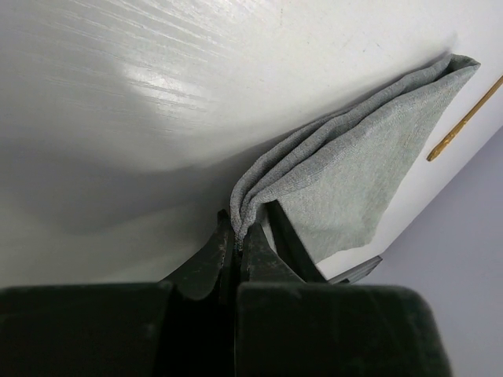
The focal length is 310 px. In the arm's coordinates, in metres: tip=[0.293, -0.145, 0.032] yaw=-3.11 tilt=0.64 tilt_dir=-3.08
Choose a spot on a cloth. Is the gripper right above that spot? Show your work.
Cloth: at (334, 174)
Going straight down, the gripper lands at: (214, 194)
Error right in the image ≈ 0.089 m
Error up in the image ≈ -0.032 m (measured parallel to the ground, though from here the point appears above the landing spot)
Image right, in the arm's axes = (cos(yaw), sin(yaw)) = (cos(-3.11), sin(-3.11)) = (-1.000, -0.032)
Image up, in the arm's axes = (-sin(yaw), cos(yaw)) = (0.032, -1.000)
Move = error right × image right + error up × image up = 0.089 × (-1.000, -0.032) + (-0.032) × (0.032, -1.000) = (-0.090, 0.029) m
Goal = tip + move = (0.293, -0.145) + (-0.090, 0.029) = (0.203, -0.116) m
Distance to move = √((-0.090)² + 0.029²) = 0.095 m
Lined up (within 0.02 m)? 0.095 ≥ 0.02, so no
